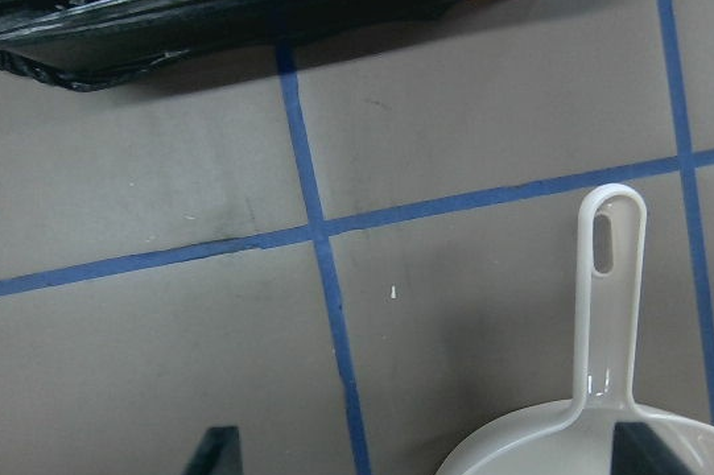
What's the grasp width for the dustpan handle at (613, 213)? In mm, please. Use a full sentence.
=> The dustpan handle at (613, 213) is roughly 41 mm across.
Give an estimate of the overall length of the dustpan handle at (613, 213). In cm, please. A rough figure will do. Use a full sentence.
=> Lengthwise, the dustpan handle at (613, 213) comes in at around 14 cm.
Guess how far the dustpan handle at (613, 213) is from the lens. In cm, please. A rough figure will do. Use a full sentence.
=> The dustpan handle at (613, 213) is at a depth of 40 cm.
